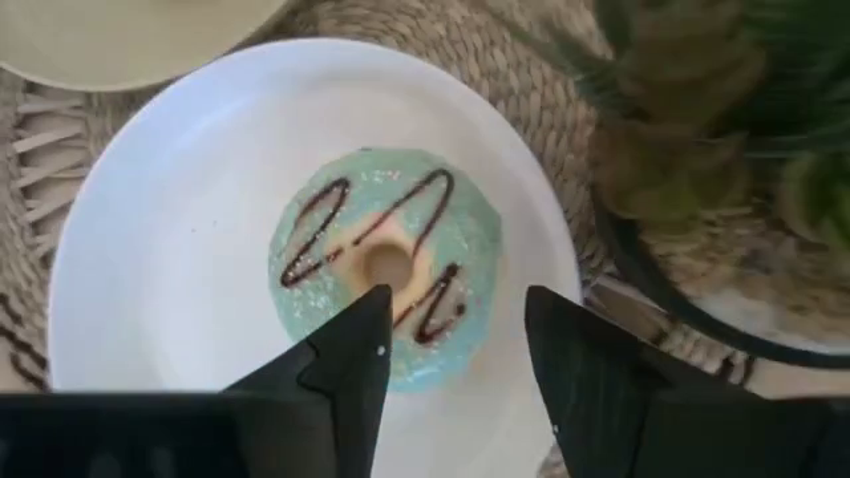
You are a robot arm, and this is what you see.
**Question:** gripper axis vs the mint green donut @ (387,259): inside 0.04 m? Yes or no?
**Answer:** Yes.

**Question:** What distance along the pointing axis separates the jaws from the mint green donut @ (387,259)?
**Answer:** 4 cm.

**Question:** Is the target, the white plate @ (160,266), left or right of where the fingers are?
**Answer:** Left.

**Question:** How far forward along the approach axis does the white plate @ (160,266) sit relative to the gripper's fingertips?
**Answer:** 7 cm.

